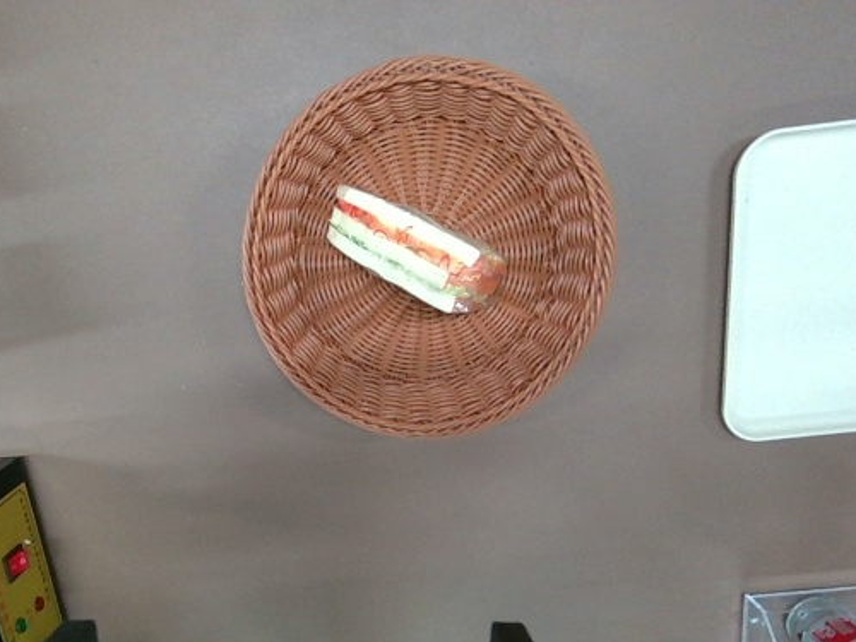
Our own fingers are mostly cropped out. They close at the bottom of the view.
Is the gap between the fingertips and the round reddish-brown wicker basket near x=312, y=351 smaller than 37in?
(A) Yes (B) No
(A)
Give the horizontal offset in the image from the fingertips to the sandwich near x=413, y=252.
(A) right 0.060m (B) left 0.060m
(A)
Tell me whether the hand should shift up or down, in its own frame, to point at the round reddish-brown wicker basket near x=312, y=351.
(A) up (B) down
(A)
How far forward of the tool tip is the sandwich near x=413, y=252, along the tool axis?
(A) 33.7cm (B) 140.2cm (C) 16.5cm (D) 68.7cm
(A)
